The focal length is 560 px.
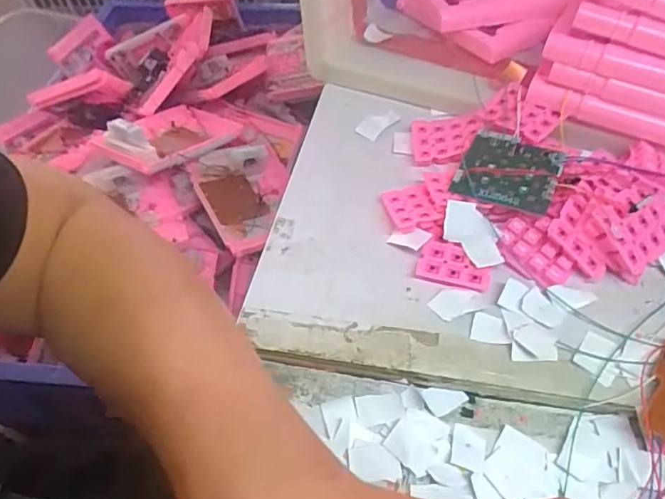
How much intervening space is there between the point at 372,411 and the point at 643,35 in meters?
0.337

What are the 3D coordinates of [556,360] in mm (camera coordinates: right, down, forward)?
(141, 70, 338)

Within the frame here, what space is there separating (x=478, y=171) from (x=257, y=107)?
1.930ft

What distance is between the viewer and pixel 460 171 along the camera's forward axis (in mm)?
415

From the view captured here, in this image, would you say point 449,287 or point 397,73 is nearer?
point 449,287

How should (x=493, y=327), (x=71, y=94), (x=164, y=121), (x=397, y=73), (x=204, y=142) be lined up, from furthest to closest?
1. (x=71, y=94)
2. (x=164, y=121)
3. (x=204, y=142)
4. (x=397, y=73)
5. (x=493, y=327)

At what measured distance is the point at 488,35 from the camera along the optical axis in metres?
0.518

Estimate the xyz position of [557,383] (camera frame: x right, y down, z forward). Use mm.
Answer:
(138, 82, 327)

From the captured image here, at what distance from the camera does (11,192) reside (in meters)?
0.274

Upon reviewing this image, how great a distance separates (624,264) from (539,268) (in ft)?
0.183

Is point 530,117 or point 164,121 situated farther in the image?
point 164,121

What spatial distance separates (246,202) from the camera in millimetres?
770

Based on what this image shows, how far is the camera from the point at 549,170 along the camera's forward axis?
0.404 metres

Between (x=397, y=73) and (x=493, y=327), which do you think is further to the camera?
(x=397, y=73)

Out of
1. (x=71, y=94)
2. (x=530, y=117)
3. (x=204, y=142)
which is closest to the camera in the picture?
(x=530, y=117)

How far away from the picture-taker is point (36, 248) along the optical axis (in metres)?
0.276

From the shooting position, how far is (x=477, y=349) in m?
0.349

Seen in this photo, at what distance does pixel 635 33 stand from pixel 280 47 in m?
0.665

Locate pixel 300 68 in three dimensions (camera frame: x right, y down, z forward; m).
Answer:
(-0.047, -0.283, 0.902)

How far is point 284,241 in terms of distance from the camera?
0.417m

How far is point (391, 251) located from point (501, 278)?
80 mm

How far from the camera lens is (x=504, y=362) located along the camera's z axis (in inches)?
13.35

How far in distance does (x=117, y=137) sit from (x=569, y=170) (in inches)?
23.14
